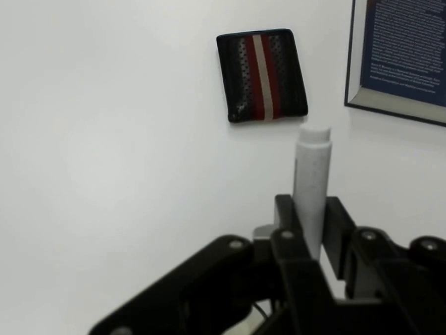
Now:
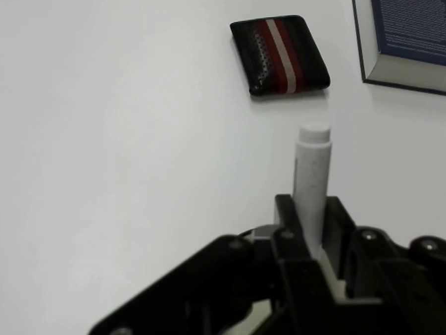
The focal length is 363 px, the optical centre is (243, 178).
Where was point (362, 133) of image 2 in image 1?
[333, 163]
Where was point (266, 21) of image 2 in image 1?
[252, 36]
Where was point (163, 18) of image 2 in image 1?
[150, 25]
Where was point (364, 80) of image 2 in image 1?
[345, 104]
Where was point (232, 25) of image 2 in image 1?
[218, 38]
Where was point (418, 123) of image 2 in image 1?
[390, 153]
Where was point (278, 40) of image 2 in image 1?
[262, 62]
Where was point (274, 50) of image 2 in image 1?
[257, 75]
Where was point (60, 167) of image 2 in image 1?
[48, 191]
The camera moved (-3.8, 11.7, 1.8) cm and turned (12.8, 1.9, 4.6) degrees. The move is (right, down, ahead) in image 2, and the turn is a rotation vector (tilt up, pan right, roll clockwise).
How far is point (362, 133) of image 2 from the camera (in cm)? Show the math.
In image 1: (333, 163)
Lens distortion: small
With the camera's turn undone = (333, 163) rotated by (-12.8, -1.9, -4.6) degrees = (323, 238)
Parallax in y = 238 - 133 = 105 px
Pixels from centre = 238 - 178 = 60 px
Depth = (focal length · move down - pixels from centre · move ahead) / parallax = (363 · 11.7 - 60 · 1.8) / 105 = (4247.1 - 108) / 105 = 4139.1 / 105 = 39.4 cm
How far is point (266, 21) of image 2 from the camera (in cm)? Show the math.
In image 1: (252, 36)
Lens distortion: small
With the camera's turn undone = (252, 36) rotated by (-12.8, -1.9, -4.6) degrees = (232, 123)
Parallax in y = 123 - 21 = 102 px
Pixels from centre = 123 - 178 = -55 px
Depth = (focal length · move down - pixels from centre · move ahead) / parallax = (363 · 11.7 - (-55) · 1.8) / 102 = (4247.1 - (-99)) / 102 = 4346.1 / 102 = 42.6 cm
